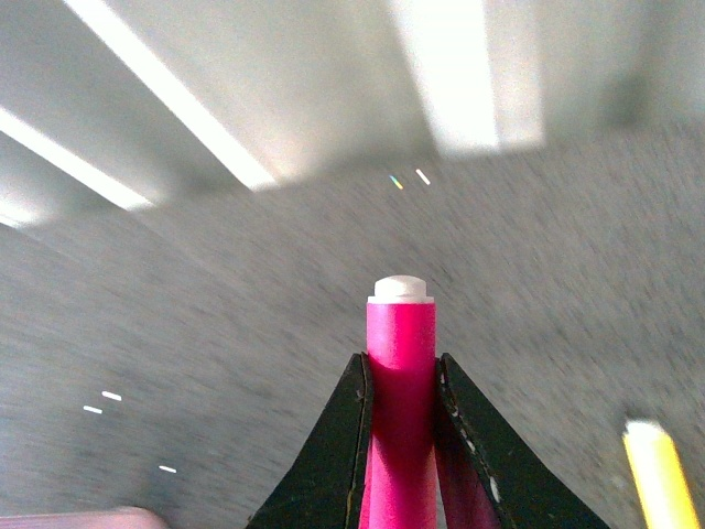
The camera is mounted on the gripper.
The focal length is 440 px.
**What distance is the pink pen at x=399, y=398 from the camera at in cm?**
9.0 cm or so.

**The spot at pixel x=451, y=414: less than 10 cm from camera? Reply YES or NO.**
YES

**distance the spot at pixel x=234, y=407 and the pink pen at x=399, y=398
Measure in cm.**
roughly 18.7 cm

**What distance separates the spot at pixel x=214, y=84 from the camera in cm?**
Close to 24.0 cm.

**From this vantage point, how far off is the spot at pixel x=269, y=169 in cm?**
It's about 30.5 cm away.

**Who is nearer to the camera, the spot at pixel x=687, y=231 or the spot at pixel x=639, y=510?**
The closer one is the spot at pixel x=639, y=510.

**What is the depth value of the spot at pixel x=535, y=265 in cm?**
Approximately 22.2 cm.

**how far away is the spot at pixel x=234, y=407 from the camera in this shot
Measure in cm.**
Depth: 25.2 cm.

